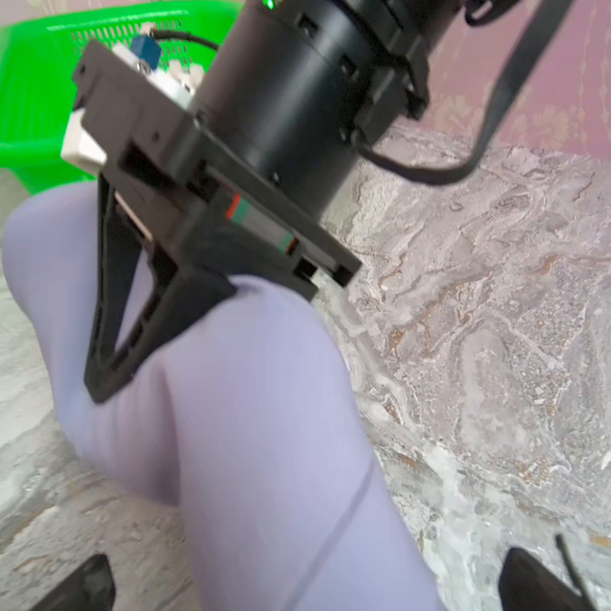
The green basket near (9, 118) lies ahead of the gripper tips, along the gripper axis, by 28.5 cm.
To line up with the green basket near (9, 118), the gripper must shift left.
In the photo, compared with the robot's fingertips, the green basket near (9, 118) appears higher.
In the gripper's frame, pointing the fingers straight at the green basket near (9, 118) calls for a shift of 23.1 cm left and 9.7 cm up.
